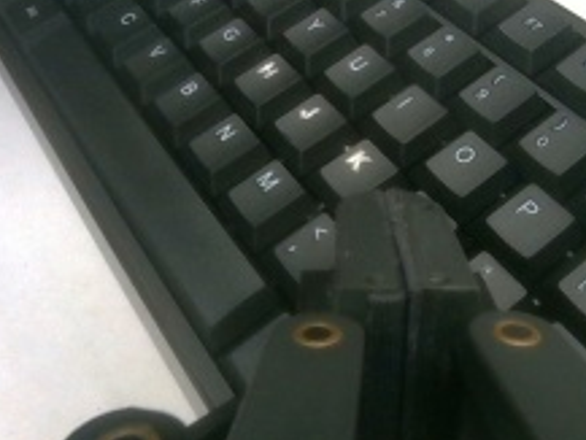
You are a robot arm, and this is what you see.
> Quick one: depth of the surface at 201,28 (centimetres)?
16.6 cm
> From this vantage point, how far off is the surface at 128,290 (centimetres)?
15.0 cm
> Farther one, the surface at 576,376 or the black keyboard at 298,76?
The black keyboard at 298,76
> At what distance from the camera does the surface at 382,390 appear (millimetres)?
78 mm
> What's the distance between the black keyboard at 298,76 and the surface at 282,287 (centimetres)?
5.6 cm
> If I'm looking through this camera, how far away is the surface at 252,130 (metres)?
0.149 m
